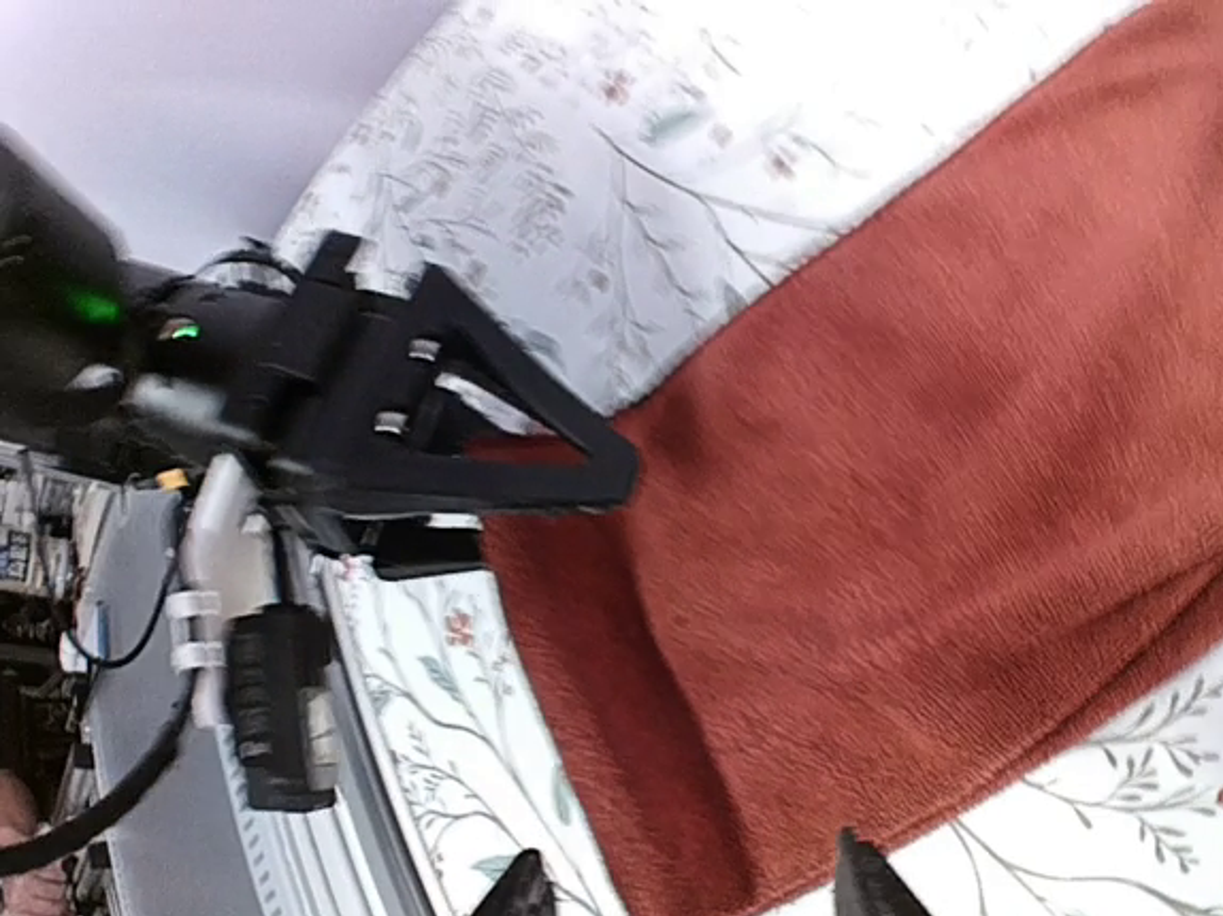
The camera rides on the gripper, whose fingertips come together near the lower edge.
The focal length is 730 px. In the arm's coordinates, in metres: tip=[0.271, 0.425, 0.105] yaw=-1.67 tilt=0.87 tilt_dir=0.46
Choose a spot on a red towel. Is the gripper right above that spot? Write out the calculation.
Red towel: at (1025, 442)
Spot straight below the gripper: (879, 797)
Offset right in the picture ≈ 0.043 m
Offset up in the picture ≈ 0.080 m
Picture right, in the arm's axes = (cos(yaw), sin(yaw)) = (cos(-1.67), sin(-1.67)) = (-0.099, -0.995)
Picture up, in the arm's axes = (-sin(yaw), cos(yaw)) = (0.995, -0.099)
Move = offset right × picture right + offset up × picture up = 0.043 × (-0.099, -0.995) + 0.080 × (0.995, -0.099) = (0.075, -0.051) m
Target = tip + move = (0.271, 0.425) + (0.075, -0.051) = (0.346, 0.374) m
Distance to move = √(0.075² + (-0.051)²) = 0.091 m
Lined up (within 0.02 m)? 0.091 ≥ 0.02, so no
